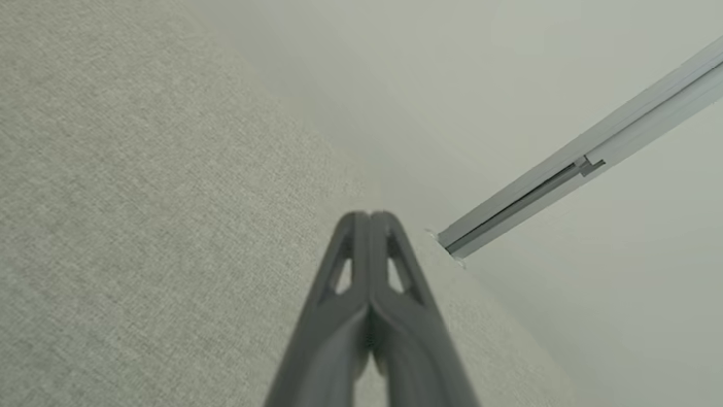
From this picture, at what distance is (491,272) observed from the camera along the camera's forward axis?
83.4 centimetres

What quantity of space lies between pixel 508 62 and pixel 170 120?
1.651 ft

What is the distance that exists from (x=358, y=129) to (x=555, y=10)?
0.311 meters

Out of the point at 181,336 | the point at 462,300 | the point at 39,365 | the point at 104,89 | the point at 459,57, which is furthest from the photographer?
the point at 459,57

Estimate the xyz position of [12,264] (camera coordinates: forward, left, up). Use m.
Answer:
(0.185, 0.126, -0.022)

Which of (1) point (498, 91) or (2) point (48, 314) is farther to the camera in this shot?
(1) point (498, 91)

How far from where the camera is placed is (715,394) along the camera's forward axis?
858 mm

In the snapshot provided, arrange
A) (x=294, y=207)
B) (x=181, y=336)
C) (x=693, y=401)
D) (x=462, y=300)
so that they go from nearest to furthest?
(x=181, y=336) → (x=294, y=207) → (x=462, y=300) → (x=693, y=401)

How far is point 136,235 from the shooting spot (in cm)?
22.9

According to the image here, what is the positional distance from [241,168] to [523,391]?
0.286 meters

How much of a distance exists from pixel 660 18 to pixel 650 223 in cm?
29.8

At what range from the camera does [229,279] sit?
9.85 inches

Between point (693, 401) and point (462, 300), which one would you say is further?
point (693, 401)

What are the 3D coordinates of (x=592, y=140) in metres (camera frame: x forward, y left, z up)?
(0.698, -0.327, 0.090)

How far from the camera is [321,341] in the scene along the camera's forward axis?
0.240 feet

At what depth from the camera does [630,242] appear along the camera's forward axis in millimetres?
758

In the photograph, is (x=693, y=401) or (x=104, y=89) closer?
(x=104, y=89)

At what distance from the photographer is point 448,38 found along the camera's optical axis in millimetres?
666

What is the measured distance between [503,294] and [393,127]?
1.136 ft

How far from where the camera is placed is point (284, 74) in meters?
0.729

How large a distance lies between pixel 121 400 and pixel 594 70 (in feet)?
2.163

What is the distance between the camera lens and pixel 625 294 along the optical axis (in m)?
0.801

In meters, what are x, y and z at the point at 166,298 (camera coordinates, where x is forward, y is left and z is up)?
(0.220, 0.084, -0.041)
